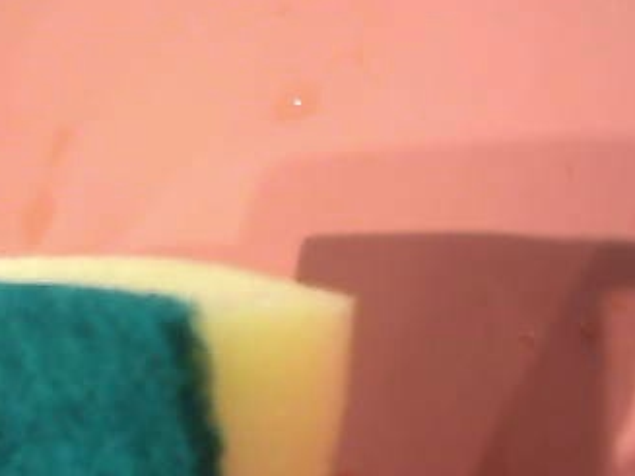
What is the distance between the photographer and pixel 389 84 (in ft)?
0.614

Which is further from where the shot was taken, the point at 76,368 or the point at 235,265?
the point at 235,265

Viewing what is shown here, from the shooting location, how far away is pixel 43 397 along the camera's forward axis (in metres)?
0.092

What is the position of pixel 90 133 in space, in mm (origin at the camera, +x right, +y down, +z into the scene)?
(-65, -30, 252)

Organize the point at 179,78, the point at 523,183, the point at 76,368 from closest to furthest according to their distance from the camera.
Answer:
the point at 76,368 → the point at 523,183 → the point at 179,78

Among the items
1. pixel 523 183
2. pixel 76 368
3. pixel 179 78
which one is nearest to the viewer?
pixel 76 368

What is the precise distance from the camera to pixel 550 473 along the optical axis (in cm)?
14.2

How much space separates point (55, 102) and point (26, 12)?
47 millimetres

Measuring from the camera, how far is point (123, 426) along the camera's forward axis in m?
0.087

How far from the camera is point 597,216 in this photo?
15.0 cm

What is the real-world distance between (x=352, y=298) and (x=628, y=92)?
0.062 m

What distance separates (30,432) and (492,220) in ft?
0.316

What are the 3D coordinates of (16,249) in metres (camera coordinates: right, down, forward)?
(-0.090, 0.003, 0.259)

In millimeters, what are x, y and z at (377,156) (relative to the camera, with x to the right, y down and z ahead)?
(12, -17, 183)

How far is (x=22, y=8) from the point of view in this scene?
0.298m

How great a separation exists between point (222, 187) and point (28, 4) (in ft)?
0.434

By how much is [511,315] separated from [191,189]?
0.307 ft

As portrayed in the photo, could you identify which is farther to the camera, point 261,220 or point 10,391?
point 261,220

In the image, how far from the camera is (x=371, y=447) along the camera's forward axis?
0.536 feet

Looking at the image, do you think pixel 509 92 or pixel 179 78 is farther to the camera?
pixel 179 78

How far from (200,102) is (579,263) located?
0.364 ft

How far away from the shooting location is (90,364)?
89 mm

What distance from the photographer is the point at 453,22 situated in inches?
7.14
